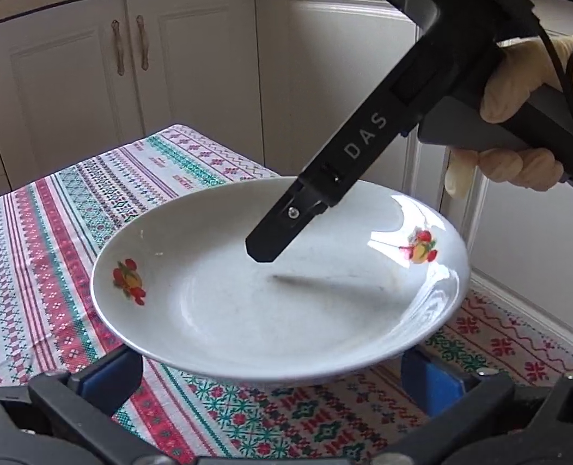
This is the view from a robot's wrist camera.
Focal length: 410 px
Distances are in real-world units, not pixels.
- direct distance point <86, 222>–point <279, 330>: 11.1 in
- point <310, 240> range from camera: 8.4 in
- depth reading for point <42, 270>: 12.0 in
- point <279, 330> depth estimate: 6.4 in
